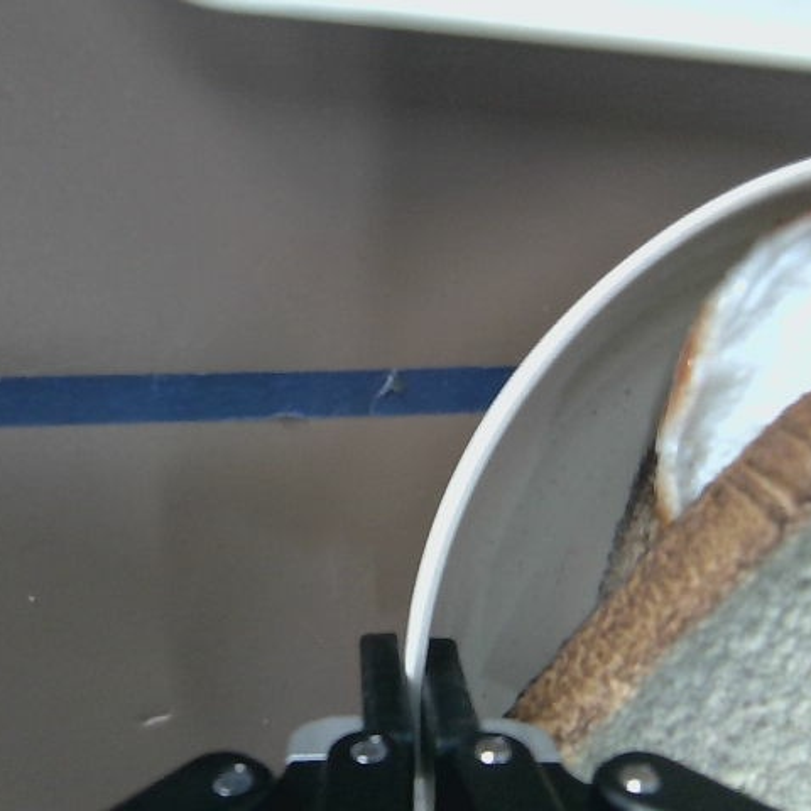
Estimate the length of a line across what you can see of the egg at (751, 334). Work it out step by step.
Actual span ~ 2.8 cm
Endpoints: (716, 288), (800, 396)
Apparent span = sqrt((800 - 716)**2 + (396 - 288)**2) = 137 px
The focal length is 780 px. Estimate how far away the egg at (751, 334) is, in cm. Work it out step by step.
Depth = focal length * actual span / apparent span = 780 * 2.8 / 137 = 15.9 cm
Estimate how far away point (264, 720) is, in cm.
18.2
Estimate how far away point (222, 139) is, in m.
0.147
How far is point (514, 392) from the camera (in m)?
0.165
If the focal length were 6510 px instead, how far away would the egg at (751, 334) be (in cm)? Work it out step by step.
Depth = focal length * actual span / apparent span = 6510 * 2.8 / 137 = 133.1 cm
